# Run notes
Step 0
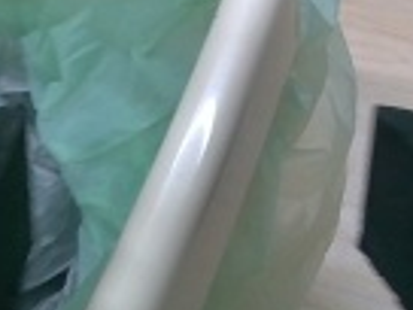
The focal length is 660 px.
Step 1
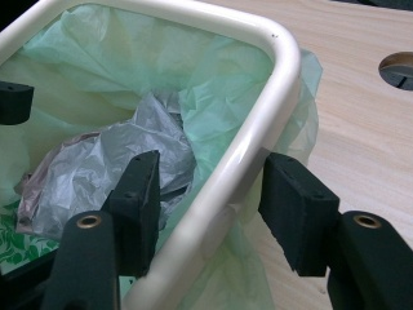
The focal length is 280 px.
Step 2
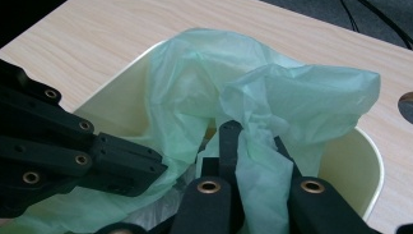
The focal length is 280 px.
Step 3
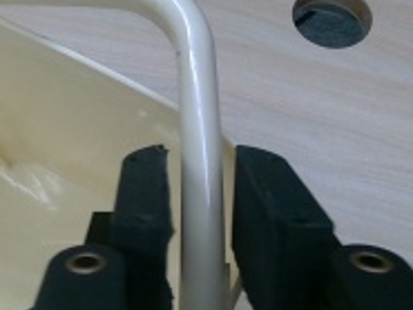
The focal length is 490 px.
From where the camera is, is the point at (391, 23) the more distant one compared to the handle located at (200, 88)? Yes.
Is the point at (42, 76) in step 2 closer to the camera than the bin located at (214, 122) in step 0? No.
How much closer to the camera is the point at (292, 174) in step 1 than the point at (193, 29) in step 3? 3.3 centimetres.
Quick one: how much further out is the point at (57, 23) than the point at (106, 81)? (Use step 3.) 14.5 centimetres.
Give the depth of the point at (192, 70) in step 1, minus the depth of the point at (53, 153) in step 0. 2.9 centimetres.
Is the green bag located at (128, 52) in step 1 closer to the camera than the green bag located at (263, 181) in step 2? No.
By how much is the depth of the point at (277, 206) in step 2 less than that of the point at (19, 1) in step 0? 8.9 centimetres.
